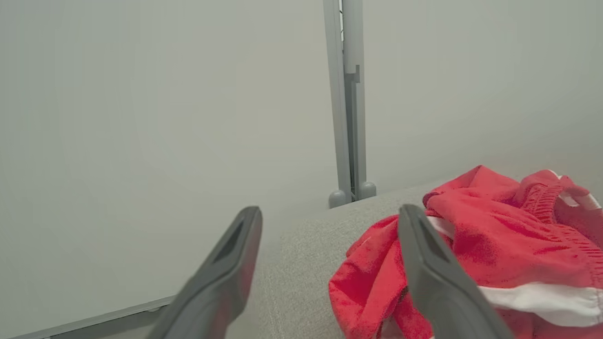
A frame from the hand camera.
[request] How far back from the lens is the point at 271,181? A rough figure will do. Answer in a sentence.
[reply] The range from the camera to the point at 271,181 is 29 inches.
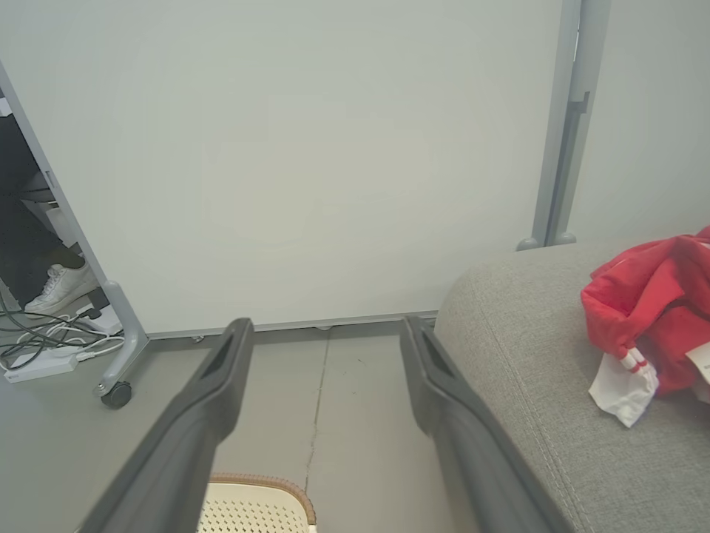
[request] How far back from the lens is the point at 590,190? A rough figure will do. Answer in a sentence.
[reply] The range from the camera to the point at 590,190 is 30 inches.
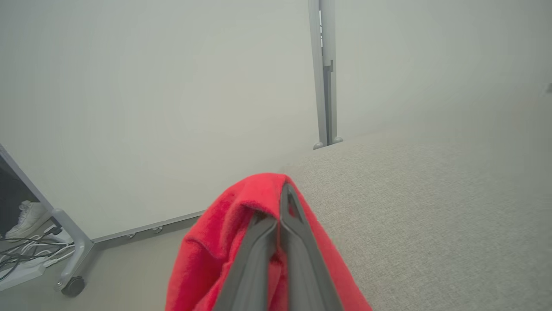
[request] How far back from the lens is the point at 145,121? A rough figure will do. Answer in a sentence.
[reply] The range from the camera to the point at 145,121 is 25 inches.
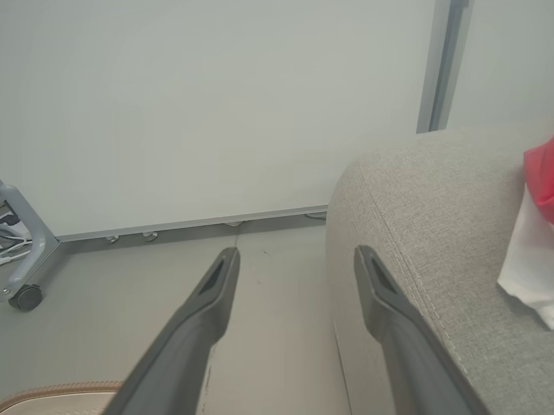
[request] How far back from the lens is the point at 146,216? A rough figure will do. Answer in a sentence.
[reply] The range from the camera to the point at 146,216 is 30 inches.
